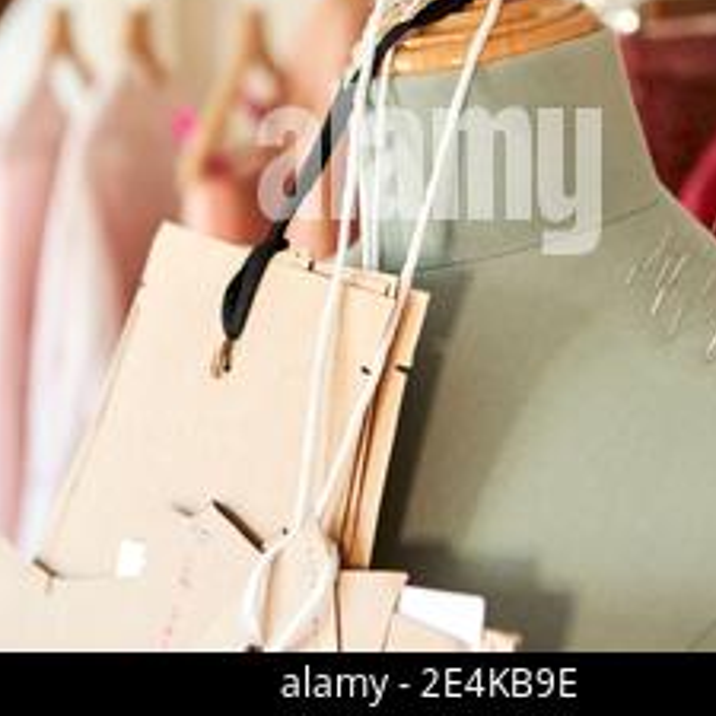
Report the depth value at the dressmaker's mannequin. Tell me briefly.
Estimated at 1.25 m.

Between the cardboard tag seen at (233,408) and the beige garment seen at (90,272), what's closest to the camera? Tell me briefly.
Pretty sure it's the cardboard tag.

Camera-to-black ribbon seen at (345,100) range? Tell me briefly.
Its depth is about 1.26 m.

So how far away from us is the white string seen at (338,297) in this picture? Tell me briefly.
Its depth is about 1.22 m.

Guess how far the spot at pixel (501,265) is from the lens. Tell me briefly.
I'd say 1.27 m.

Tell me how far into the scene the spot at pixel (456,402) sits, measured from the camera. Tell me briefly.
Its depth is about 1.25 m.

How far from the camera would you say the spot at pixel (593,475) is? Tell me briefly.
Close to 1.24 m.

